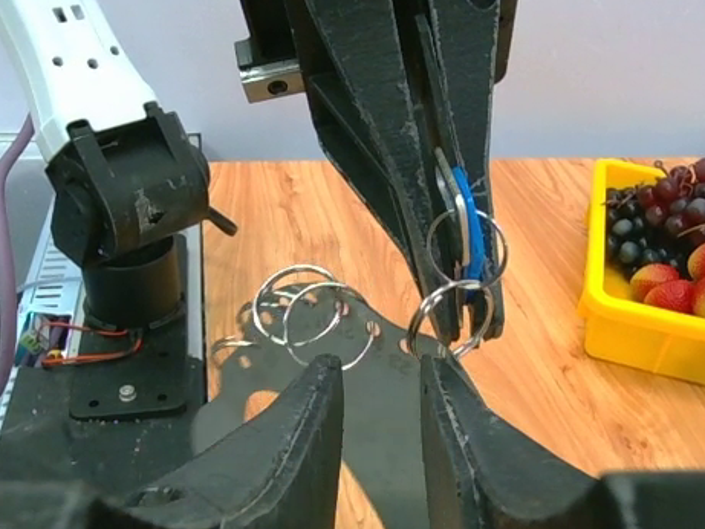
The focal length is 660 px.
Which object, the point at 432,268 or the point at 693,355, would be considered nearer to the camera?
the point at 432,268

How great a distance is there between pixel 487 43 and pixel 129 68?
313mm

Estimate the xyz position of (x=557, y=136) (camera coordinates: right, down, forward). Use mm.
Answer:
(255, -158, 809)

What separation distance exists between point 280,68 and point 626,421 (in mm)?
361

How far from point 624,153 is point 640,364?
450 millimetres

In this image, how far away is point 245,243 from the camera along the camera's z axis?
0.580 meters

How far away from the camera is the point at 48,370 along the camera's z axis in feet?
1.429

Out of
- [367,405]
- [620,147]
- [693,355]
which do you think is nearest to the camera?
[367,405]

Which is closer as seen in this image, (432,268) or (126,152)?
(432,268)

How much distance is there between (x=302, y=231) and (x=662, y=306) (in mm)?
310

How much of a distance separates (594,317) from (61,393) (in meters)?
0.364

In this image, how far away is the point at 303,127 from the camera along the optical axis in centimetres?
75.1

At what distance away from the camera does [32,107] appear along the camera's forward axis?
1.289 ft

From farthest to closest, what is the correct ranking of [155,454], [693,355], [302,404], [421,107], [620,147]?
[620,147], [693,355], [155,454], [421,107], [302,404]

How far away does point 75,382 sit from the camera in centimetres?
42.4

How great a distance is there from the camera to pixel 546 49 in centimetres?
74.2

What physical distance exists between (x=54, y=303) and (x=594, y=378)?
0.402m

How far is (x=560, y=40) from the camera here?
73.8 centimetres

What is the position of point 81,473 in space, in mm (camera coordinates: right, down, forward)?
(-153, 118, 373)

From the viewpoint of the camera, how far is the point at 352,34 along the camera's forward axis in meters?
0.136

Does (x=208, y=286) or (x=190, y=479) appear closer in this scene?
(x=190, y=479)

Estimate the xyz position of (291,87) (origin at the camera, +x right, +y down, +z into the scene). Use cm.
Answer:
(-1.8, -5.2, 19.8)

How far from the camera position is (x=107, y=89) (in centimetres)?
38.8
